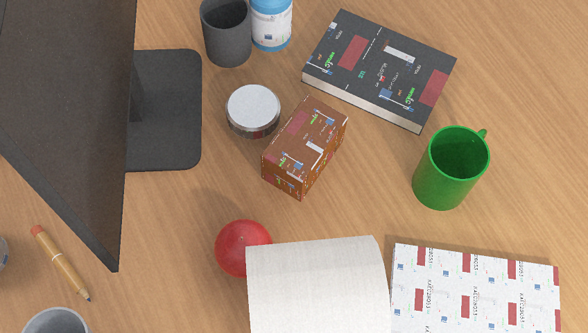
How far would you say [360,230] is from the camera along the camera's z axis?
2.875 feet

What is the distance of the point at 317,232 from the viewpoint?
873 millimetres

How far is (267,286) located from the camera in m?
0.485

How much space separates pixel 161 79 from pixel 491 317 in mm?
610

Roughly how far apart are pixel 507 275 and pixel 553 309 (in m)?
0.073

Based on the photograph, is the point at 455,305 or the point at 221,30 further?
the point at 221,30

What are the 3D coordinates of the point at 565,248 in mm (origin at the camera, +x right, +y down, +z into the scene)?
(396, 119, 874)

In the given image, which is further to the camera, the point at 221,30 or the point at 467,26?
the point at 467,26

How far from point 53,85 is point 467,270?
0.594m

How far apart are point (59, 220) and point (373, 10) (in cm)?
62.0

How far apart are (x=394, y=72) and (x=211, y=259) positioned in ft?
1.348

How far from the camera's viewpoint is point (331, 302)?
482 millimetres

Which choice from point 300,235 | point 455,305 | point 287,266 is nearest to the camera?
point 287,266

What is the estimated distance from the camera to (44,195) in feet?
1.612

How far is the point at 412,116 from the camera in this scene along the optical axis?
3.035ft

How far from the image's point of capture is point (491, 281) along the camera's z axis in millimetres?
830

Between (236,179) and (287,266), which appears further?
(236,179)

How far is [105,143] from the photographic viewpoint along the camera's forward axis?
67.2 cm

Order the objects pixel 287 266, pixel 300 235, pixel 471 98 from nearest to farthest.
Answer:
pixel 287 266 < pixel 300 235 < pixel 471 98

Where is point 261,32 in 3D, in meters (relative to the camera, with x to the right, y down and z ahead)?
(-0.053, -0.215, 0.965)

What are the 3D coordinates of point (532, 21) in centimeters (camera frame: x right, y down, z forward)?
(41.8, -25.3, 104.9)

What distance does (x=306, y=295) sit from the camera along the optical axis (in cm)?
48.2

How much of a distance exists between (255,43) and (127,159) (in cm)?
28.8
